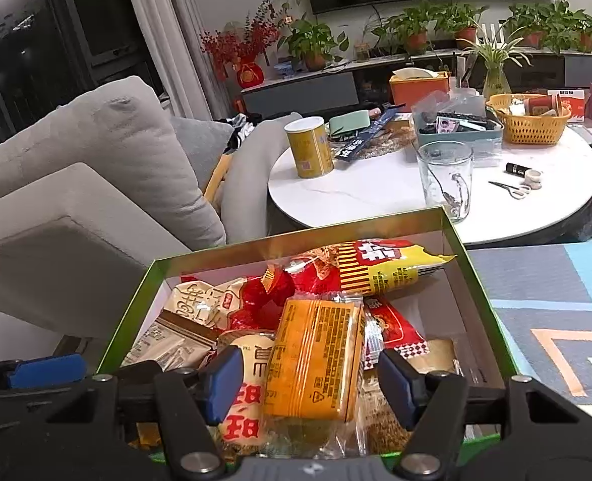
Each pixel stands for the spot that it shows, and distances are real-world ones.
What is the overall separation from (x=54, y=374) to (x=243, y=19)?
236.7 cm

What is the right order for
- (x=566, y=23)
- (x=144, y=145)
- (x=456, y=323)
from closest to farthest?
(x=456, y=323) → (x=144, y=145) → (x=566, y=23)

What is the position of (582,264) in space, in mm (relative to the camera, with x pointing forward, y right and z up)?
(279, 272, -18)

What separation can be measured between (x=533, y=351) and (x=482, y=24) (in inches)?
90.51

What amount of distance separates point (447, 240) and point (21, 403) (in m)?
0.30

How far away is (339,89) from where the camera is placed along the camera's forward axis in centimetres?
208.2

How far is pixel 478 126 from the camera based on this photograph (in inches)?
26.35

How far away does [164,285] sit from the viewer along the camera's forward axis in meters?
0.36

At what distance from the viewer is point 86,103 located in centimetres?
40.9

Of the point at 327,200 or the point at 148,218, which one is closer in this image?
the point at 148,218

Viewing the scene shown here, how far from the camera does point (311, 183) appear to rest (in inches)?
31.02

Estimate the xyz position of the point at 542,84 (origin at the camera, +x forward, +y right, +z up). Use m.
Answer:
(1.768, 1.475, 0.980)

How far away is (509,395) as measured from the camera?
0.07m

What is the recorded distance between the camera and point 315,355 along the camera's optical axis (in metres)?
0.19

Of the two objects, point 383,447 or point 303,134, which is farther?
point 303,134

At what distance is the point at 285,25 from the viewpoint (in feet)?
6.58

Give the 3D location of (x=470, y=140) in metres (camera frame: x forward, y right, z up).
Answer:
(0.663, 0.340, 0.202)

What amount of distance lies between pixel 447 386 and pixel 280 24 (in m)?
2.35

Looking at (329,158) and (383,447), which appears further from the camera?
(329,158)

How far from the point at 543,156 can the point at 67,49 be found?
1890 mm

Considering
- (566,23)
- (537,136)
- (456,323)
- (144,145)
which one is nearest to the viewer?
(456,323)

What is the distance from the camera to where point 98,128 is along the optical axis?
40.4cm

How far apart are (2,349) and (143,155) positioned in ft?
3.07
